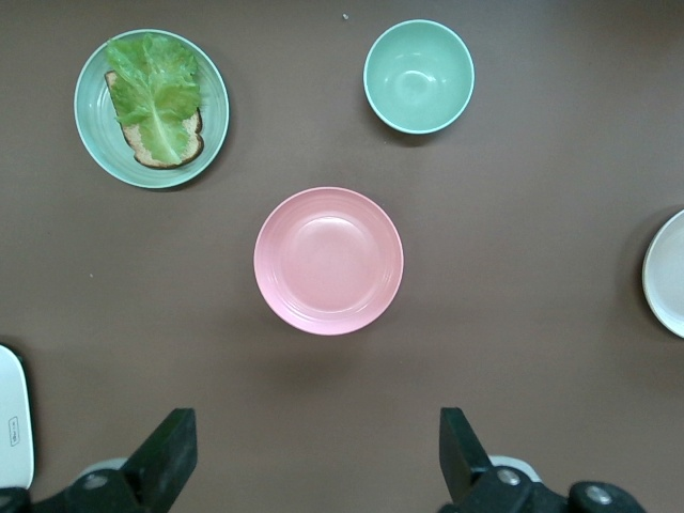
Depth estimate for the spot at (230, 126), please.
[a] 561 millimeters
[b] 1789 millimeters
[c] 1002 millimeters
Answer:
[a] 561 millimeters
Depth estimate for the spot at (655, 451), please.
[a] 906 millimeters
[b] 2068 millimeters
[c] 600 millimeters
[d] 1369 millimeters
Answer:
[c] 600 millimeters
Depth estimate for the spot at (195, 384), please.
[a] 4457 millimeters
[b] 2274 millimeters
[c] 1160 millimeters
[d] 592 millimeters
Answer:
[d] 592 millimeters
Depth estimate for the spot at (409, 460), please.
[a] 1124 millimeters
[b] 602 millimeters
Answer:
[b] 602 millimeters
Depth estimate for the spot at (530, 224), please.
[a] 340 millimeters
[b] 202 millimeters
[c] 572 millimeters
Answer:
[c] 572 millimeters
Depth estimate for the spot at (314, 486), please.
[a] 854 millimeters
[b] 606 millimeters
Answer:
[b] 606 millimeters
